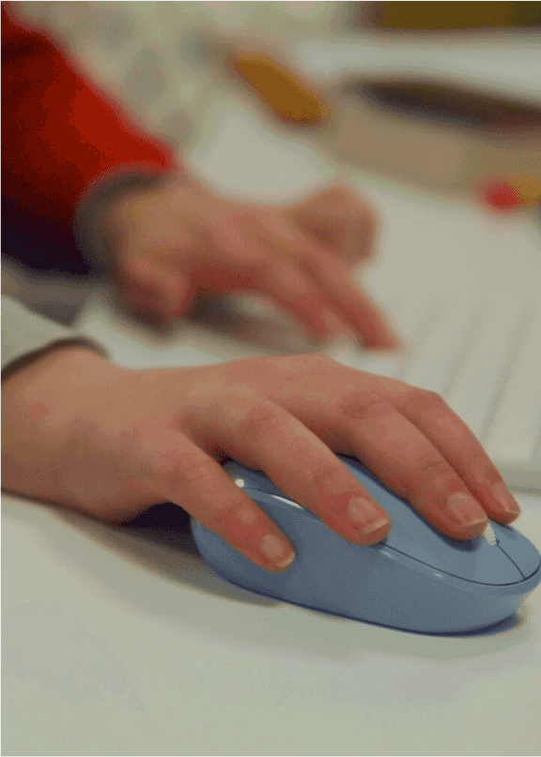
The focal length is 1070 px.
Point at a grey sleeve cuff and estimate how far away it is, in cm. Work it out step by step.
Location: (97, 209)
Opposite edges: (82, 254), (136, 171)
Size in the image = sqrt((136 - 82)^2 + (254 - 171)^2) = 99 px
Real size ≈ 5.5 cm
Distance = focal length * real size / size in the image = 1070 * 5.5 / 99 = 59.4 cm
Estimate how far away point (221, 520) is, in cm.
35.8
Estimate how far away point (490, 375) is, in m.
0.468
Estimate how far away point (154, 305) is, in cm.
54.2
